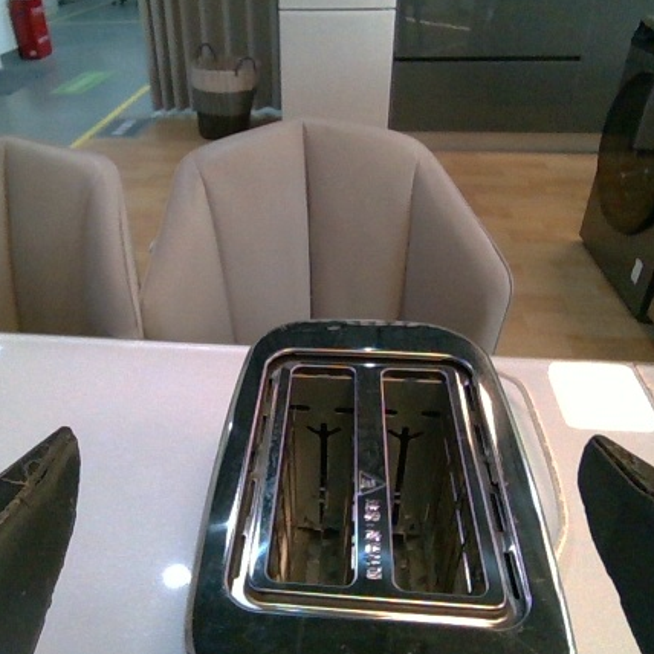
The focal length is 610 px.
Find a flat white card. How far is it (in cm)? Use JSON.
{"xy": [598, 393], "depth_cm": 63.5}
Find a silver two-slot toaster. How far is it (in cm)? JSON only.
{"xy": [378, 501], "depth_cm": 27.6}
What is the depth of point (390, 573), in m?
0.25
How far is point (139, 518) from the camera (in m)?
0.51
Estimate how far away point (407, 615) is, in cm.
23.0
